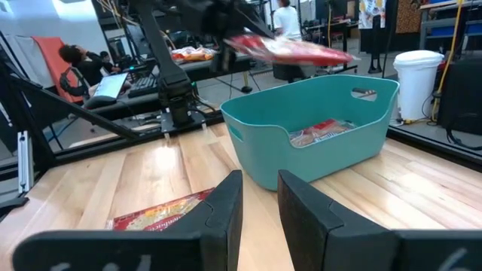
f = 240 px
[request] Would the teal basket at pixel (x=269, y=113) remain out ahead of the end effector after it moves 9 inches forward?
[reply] Yep
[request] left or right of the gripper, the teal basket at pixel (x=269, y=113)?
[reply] Right
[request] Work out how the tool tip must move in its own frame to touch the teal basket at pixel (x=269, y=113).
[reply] 2 inches right / 3 inches down / 16 inches forward
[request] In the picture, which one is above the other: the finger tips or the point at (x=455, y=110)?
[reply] The point at (x=455, y=110)
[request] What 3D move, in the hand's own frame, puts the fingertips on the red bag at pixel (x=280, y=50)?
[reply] 2 inches right / 2 inches up / 10 inches forward
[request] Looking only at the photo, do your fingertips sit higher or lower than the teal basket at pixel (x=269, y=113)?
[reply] Lower
